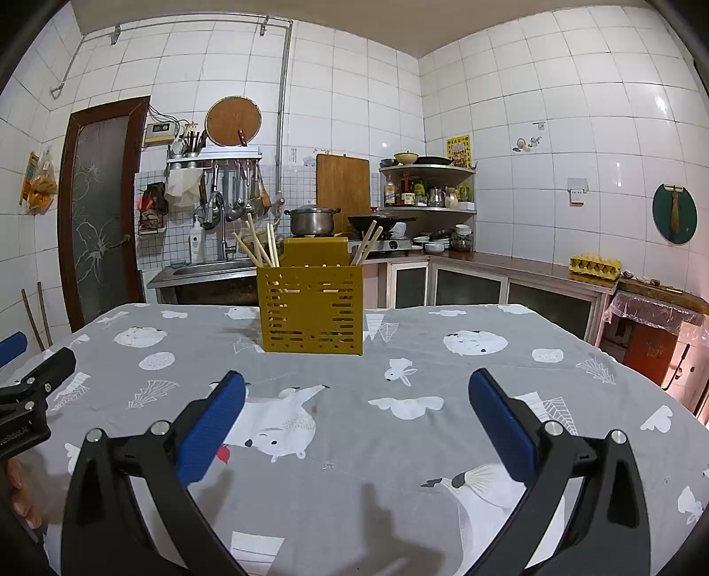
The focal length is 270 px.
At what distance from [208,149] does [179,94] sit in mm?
510

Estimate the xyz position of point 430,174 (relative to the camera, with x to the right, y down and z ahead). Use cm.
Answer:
(59.3, -91.5, 195.7)

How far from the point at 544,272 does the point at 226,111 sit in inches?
80.49

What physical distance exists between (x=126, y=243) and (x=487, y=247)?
2475 mm

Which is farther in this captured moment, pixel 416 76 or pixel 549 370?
pixel 416 76

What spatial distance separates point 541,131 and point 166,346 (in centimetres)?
215.5

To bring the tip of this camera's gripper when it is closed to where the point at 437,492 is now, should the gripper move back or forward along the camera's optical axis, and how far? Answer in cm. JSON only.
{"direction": "forward", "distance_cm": 2.7}

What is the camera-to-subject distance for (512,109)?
140.5 centimetres

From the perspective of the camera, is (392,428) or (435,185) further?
(435,185)

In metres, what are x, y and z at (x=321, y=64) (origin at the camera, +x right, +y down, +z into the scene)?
(-0.266, -1.744, 1.558)

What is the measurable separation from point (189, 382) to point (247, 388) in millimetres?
84

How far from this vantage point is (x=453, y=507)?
14.0cm

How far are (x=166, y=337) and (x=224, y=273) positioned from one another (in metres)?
0.691

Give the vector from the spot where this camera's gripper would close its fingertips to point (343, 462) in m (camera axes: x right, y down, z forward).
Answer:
(-0.011, 0.106, 0.065)

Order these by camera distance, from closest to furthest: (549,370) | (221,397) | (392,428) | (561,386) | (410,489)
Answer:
1. (221,397)
2. (410,489)
3. (392,428)
4. (561,386)
5. (549,370)

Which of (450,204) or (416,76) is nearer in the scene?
(450,204)

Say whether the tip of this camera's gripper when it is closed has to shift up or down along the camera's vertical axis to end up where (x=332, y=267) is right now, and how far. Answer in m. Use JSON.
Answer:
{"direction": "up", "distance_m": 0.069}

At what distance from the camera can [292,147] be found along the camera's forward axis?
163.0cm

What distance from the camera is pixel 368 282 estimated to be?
1.530 m

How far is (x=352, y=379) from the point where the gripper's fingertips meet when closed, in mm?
208

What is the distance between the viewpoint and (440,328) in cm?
47.4

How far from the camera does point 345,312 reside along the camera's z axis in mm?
387

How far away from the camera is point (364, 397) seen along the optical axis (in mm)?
288

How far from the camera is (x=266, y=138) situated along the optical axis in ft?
4.999

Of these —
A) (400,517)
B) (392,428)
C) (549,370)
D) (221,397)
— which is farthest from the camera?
(549,370)

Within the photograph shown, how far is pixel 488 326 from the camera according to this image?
0.477 metres

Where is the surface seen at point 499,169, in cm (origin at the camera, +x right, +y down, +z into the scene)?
(104.8, -89.1, 165.2)
